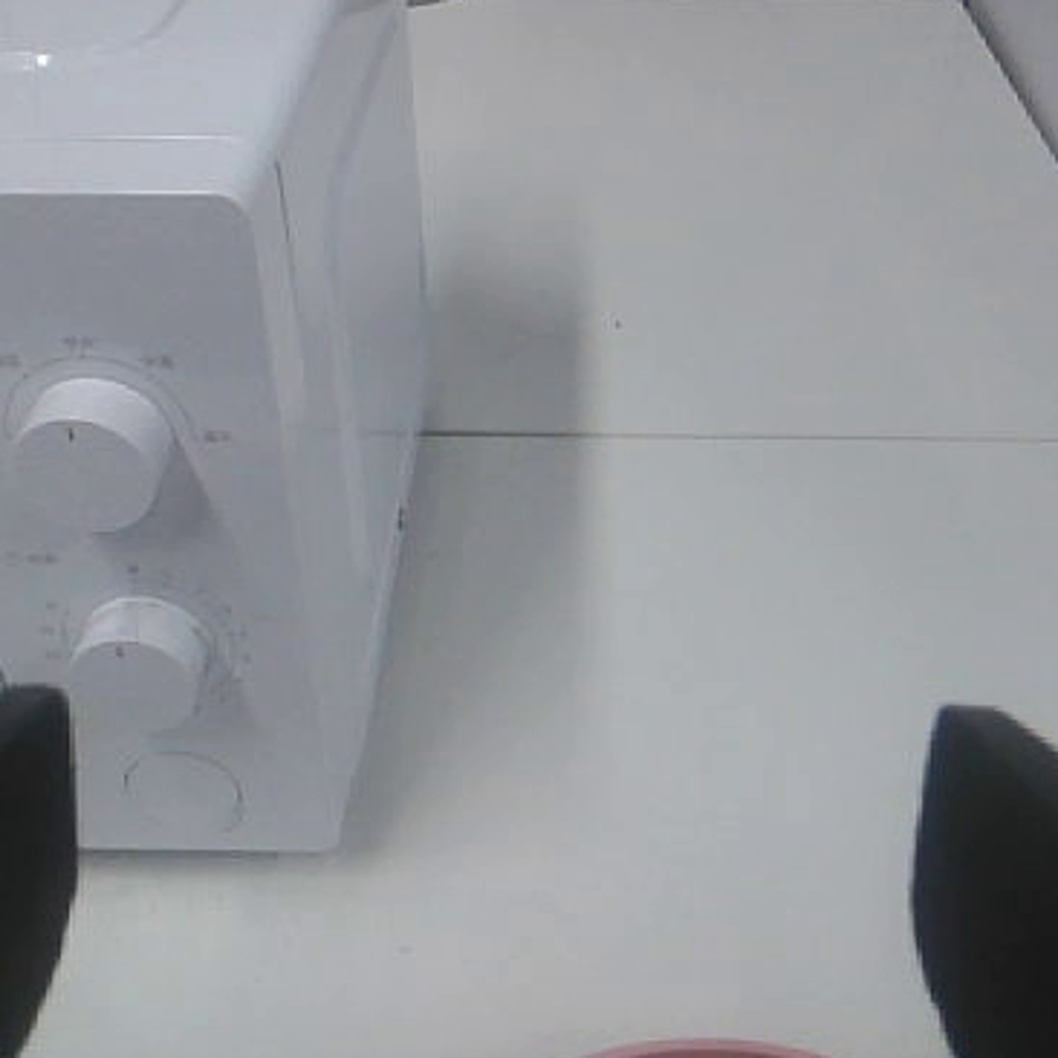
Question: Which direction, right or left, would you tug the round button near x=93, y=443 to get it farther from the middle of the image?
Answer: Left

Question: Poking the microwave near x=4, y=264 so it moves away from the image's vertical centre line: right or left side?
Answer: Right

